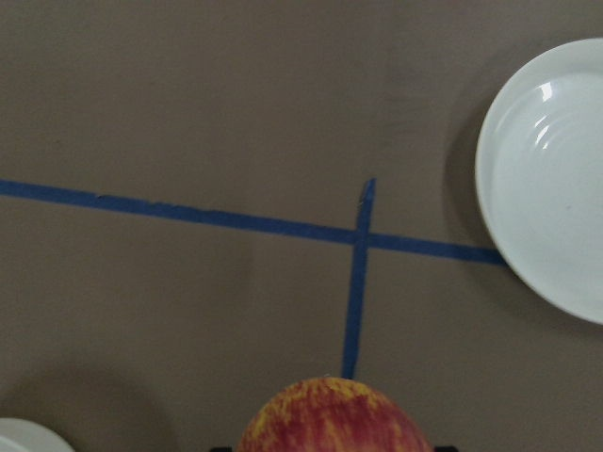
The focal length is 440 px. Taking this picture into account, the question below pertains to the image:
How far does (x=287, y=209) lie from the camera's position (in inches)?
11.39

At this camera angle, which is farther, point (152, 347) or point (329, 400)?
point (152, 347)

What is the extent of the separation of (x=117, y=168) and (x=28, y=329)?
0.383ft

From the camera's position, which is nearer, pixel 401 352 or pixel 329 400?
pixel 329 400

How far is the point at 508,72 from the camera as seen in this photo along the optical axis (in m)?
0.30

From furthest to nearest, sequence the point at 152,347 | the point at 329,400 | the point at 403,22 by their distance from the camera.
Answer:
the point at 403,22, the point at 152,347, the point at 329,400

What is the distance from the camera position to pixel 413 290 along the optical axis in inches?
11.42

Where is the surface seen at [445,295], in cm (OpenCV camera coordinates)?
(9.6, 4.5, 29.1)

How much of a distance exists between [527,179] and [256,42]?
0.20 meters

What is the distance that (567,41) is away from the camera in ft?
1.01

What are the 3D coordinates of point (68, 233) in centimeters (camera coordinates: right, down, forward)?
(-15.0, 0.3, 28.2)

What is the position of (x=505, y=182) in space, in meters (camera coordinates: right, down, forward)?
(0.136, -0.030, 0.291)

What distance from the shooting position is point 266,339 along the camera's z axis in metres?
0.28

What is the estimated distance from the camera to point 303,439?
129 millimetres

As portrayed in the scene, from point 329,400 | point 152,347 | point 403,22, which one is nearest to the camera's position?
point 329,400

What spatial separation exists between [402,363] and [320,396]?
15.5cm

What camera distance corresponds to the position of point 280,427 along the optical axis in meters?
0.14

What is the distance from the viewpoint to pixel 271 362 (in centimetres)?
28.3

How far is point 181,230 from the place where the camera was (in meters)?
0.28

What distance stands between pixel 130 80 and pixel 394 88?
0.18 meters

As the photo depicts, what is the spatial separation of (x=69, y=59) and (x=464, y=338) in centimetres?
32.1

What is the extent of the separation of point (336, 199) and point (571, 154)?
6.37 inches
